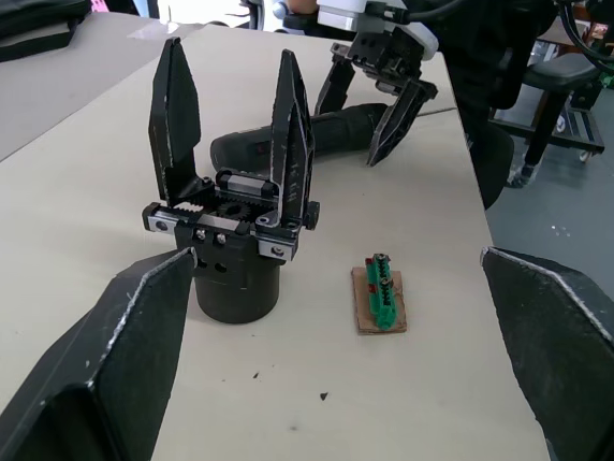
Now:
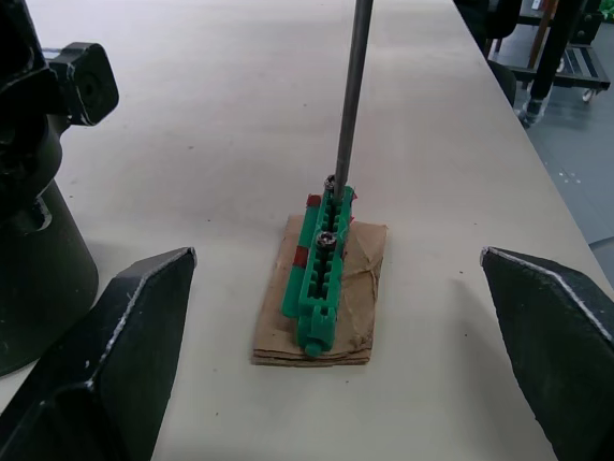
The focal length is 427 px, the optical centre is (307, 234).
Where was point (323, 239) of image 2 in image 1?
[383, 280]
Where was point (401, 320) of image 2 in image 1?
[410, 315]
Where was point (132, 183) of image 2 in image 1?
hidden
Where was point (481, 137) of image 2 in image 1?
[459, 226]
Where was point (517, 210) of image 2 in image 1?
[470, 270]
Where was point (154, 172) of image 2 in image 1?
hidden
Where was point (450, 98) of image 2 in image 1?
[444, 198]
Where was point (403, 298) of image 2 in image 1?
[411, 306]
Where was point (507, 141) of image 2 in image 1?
[472, 230]
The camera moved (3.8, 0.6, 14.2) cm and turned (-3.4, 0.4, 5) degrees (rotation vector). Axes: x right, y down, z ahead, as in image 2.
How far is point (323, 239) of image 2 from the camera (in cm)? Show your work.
In image 1: (383, 280)
Lens distortion: small
Corrected for the turn = (383, 280) rotated by (3.4, -0.4, -5) degrees = (382, 248)
Parallax in x = 382 - 323 = 59 px
Pixels from centre = 382 - 307 = 75 px
Depth = (focal length * move right - pixels from centre * move ahead) / parallax = (427 * 3.8 - 75 * 14.2) / 59 = (1622.6 - 1065) / 59 = 557.6 / 59 = 9.5 cm
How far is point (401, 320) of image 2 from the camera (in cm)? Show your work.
In image 1: (410, 315)
Lens distortion: small
Corrected for the turn = (410, 315) rotated by (3.4, -0.4, -5) degrees = (411, 280)
Parallax in y = 280 - 320 = -40 px
Pixels from centre = 280 - 234 = 46 px
Depth = (focal length * move down - pixels from centre * move ahead) / parallax = (427 * 0.6 - 46 * 14.2) / (-40) = (256.2 - 653.2) / (-40) = -397 / (-40) = 9.9 cm
